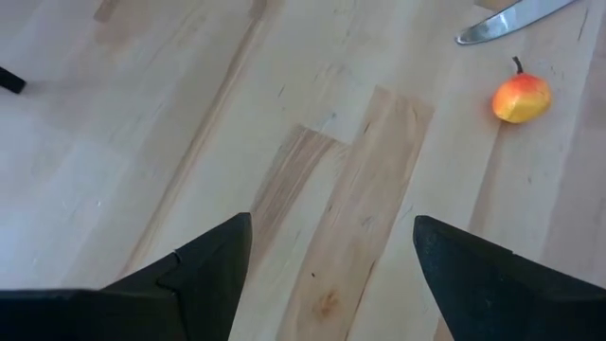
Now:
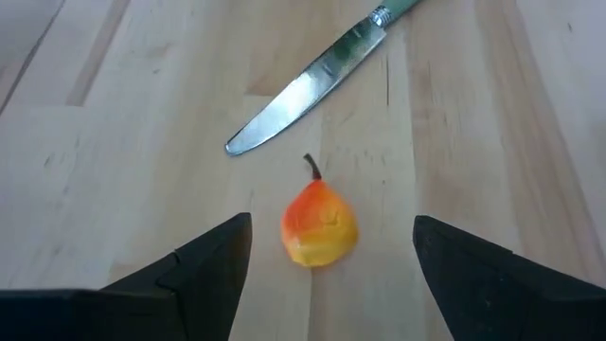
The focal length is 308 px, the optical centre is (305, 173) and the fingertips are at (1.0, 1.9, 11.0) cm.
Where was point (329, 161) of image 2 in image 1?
[526, 66]
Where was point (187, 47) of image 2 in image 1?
out of view
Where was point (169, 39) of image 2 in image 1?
out of view
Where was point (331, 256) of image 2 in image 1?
[528, 115]
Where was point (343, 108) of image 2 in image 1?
[544, 34]
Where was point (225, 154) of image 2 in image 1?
[455, 43]
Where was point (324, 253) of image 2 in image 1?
[526, 112]
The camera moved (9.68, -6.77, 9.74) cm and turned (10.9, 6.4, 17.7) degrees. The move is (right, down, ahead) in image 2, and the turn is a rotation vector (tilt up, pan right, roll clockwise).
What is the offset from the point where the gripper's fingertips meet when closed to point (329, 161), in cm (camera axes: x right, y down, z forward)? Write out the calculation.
Match in image 1: (526, 66)
Lens distortion: small
With the camera's turn undone = (526, 66) rotated by (-10.9, -6.4, -17.7) degrees = (438, 83)
Disparity in x = 438 - 329 = 109 px
Pixels from centre = 438 - 305 = 133 px
Depth = (focal length * move right - pixels from centre * move ahead) / disparity = (308 * 9.68 - 133 * 9.74) / 109 = (2981.44 - 1295.42) / 109 = 1686.02 / 109 = 15.5 cm
Right of the camera = (x - centre x) * depth / focal length = (329 - 305) * 15.5 / 308 = 1.2 cm
Down from the camera = (y - centre y) * depth / focal length = (161 - 173) * 15.5 / 308 = -0.6 cm
Offset = (right, down, depth) - fingertips = (1.2, -0.6, 15.5) - (1.0, 1.9, 11.0) = (0.2, -2.5, 4.5) cm
Between the fingers? no
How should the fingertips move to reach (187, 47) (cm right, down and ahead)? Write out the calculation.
Match in image 1: out of view, so can't triangulate
Depth by eye ≈ 18.3 cm
Right of the camera = (x - centre x) * depth / focal length = (187 - 305) * 18.3 / 308 = -7.0 cm
Down from the camera = (y - centre y) * depth / focal length = (47 - 173) * 18.3 / 308 = -7.5 cm
Offset = (right, down, depth) - fingertips = (-7.0, -7.5, 18.3) - (1.0, 1.9, 11.0) = (-8.0, -9.4, 7.3) cm
Between the fingers? no
